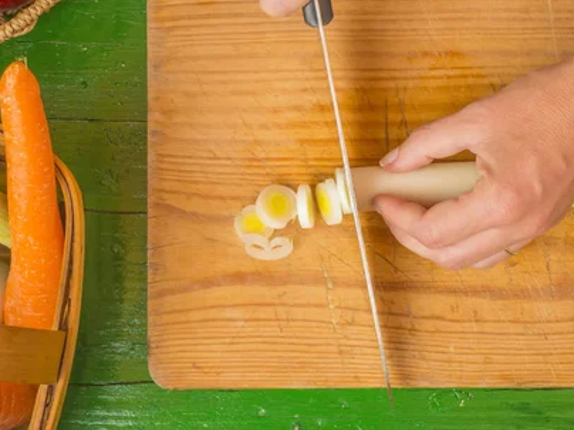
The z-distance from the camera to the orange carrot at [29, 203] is 26 inches.
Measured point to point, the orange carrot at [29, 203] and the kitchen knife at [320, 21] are 8 inches apart.
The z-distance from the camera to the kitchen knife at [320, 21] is 27 inches.
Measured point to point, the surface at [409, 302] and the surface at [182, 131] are 7 inches apart.
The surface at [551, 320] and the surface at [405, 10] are 9 inches apart.
